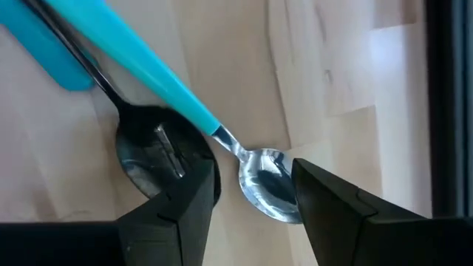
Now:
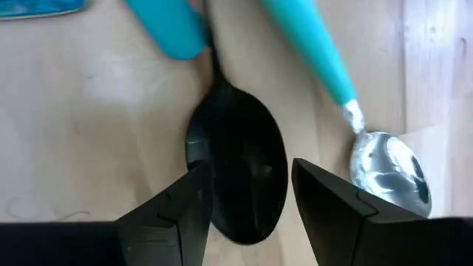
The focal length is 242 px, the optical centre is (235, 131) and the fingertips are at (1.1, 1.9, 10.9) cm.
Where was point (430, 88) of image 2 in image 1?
[307, 110]
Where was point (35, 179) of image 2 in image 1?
out of view
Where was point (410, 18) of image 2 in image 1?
[277, 56]
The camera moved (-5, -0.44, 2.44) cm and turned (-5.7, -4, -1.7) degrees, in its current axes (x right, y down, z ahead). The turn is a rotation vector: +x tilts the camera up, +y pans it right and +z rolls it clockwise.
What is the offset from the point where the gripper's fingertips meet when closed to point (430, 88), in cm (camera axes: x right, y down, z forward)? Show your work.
Same point in image 1: (307, 110)
Lens distortion: small
Without the rotation = (307, 110) rotated by (5.7, 4, 1.7) degrees = (328, 87)
Disparity in x = 328 − 430 = -102 px
Pixels from centre = 328 − 235 = 93 px
Depth = (focal length × move right − pixels from centre × move ahead) ÷ disparity = (242 × (-5) − 93 × 2.44) ÷ (-102) = (-1210 − 226.92) ÷ (-102) = -1436.92 ÷ (-102) = 14.1 cm
Right of the camera ≈ 11.6 cm
Down from the camera ≈ -2.6 cm
From the fingertips = (right, down, depth) − fingertips = (11.6, -2.6, 14.1) − (1.1, 1.9, 10.9) = (10.5, -4.5, 3.2) cm
Between the fingers? no
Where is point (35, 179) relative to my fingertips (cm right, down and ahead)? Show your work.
Same point in image 1: out of view, so can't triangulate
Depth by eye ≈ 10.4 cm
Right of the camera = (x − centre x) × depth ÷ focal length = (35 − 235) × 10.4 ÷ 242 = -8.6 cm
Down from the camera = (y − centre y) × depth ÷ focal length = (179 − 131) × 10.4 ÷ 242 = 2.1 cm
From the fingertips = (right, down, depth) − fingertips = (-8.6, 2.1, 10.4) − (1.1, 1.9, 10.9) = (-9.7, 0.2, -0.5) cm
Between the fingers? no
